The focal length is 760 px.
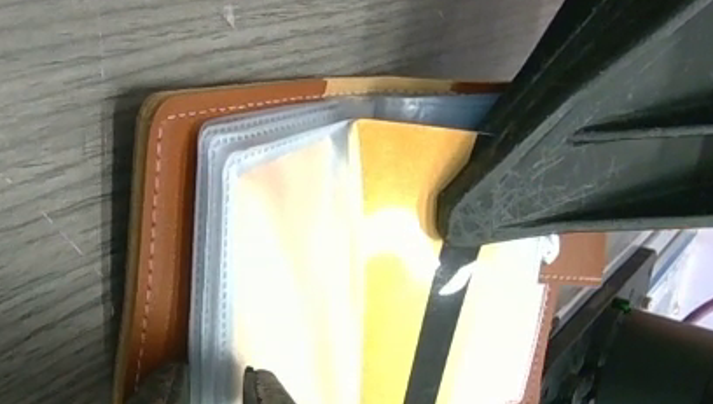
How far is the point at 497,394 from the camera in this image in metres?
0.227

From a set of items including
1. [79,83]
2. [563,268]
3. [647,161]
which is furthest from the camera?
[563,268]

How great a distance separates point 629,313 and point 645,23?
303mm

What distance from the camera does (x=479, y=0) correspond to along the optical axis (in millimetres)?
230

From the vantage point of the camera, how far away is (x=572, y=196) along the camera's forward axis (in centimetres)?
19.2

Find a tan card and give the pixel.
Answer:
[378,287]

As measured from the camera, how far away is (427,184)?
18.4cm

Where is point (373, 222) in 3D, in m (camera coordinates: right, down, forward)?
(0.003, 0.005, 0.176)

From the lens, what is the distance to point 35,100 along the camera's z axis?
10.8 cm

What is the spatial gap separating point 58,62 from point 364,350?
10.5 cm

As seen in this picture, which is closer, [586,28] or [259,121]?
[259,121]

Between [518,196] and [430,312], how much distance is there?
0.117 ft

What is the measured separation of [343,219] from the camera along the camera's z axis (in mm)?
169

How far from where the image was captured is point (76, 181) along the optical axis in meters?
0.117

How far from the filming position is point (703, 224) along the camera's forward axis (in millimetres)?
196

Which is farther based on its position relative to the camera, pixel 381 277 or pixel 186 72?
pixel 381 277

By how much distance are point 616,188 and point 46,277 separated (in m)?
0.137

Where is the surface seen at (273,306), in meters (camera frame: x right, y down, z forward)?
(-0.017, 0.021, 0.153)
